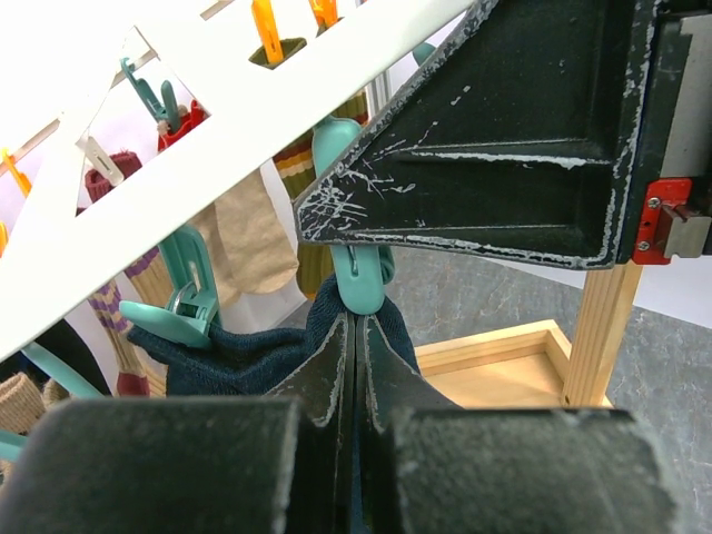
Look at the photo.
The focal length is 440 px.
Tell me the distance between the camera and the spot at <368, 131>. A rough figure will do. roughly 11 centimetres
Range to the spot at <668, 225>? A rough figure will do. roughly 9 centimetres
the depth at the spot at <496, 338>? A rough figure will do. roughly 57 centimetres
